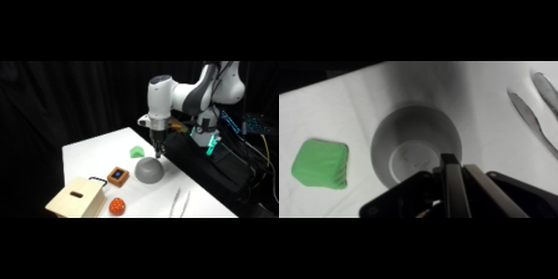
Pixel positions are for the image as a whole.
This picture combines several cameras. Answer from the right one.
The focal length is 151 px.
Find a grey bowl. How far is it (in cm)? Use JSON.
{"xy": [412, 145], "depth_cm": 22.4}
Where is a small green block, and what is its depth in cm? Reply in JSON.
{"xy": [320, 163], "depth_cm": 26.4}
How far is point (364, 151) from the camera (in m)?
0.298
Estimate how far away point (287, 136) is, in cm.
29.0
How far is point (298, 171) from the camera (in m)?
0.258
